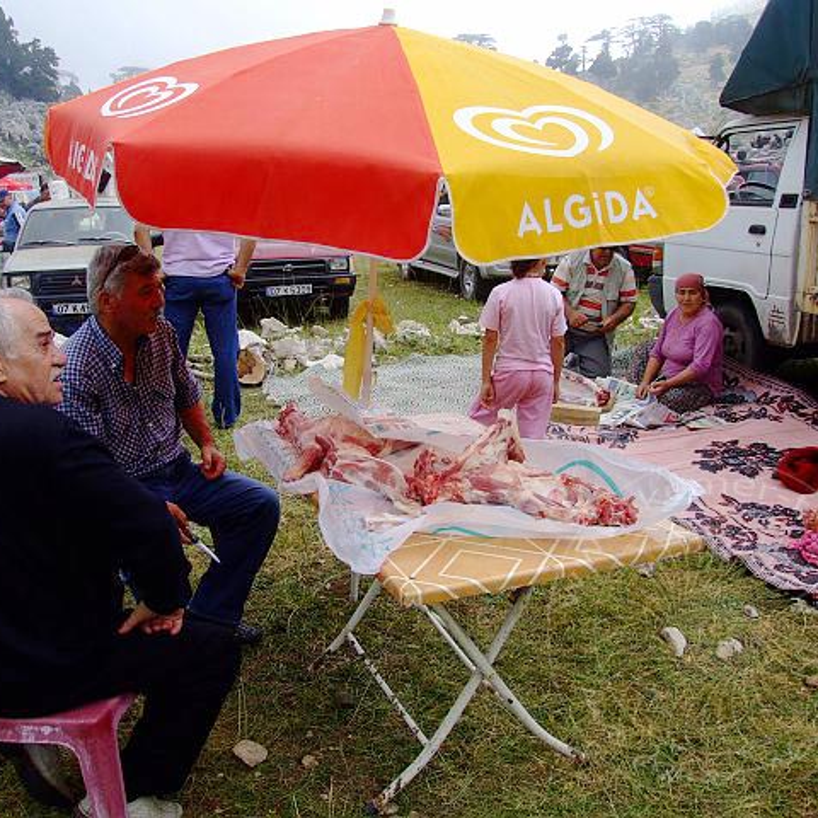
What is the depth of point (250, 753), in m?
2.826
